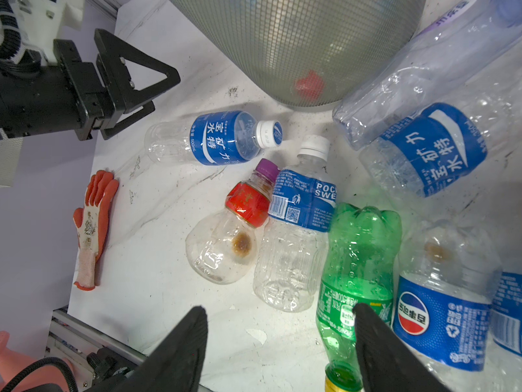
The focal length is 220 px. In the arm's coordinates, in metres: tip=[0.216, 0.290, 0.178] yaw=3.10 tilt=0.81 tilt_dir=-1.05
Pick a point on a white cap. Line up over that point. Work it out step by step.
White cap: at (315, 147)
Going straight down, the gripper lands at: (337, 275)
Gap right in the image ≈ -0.019 m
Gap up in the image ≈ 0.114 m
Image right, in the arm's axes = (cos(yaw), sin(yaw)) = (cos(3.10), sin(3.10)) = (-0.999, 0.042)
Image up, in the arm's axes = (-sin(yaw), cos(yaw)) = (-0.042, -0.999)
Move = gap right × image right + gap up × image up = -0.019 × (-0.999, 0.042) + 0.114 × (-0.042, -0.999) = (0.014, -0.115) m
New position = tip + move = (0.216, 0.290) + (0.014, -0.115) = (0.230, 0.175) m
Distance to move = √(0.014² + (-0.115)²) = 0.116 m
Lined up already (within 0.02 m)? 0.116 ≥ 0.02, so no
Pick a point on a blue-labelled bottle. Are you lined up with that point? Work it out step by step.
Blue-labelled bottle: at (443, 305)
Going straight down, the gripper lands at: (337, 275)
Gap right in the image ≈ 0.072 m
Gap up in the image ≈ -0.013 m
Image right, in the arm's axes = (cos(yaw), sin(yaw)) = (cos(3.10), sin(3.10)) = (-0.999, 0.042)
Image up, in the arm's axes = (-sin(yaw), cos(yaw)) = (-0.042, -0.999)
Move = gap right × image right + gap up × image up = 0.072 × (-0.999, 0.042) + (-0.013) × (-0.042, -0.999) = (-0.071, 0.016) m
New position = tip + move = (0.216, 0.290) + (-0.071, 0.016) = (0.145, 0.306) m
Distance to move = √((-0.071)² + 0.016²) = 0.073 m
Lined up (within 0.02 m)? 0.073 ≥ 0.02, so no
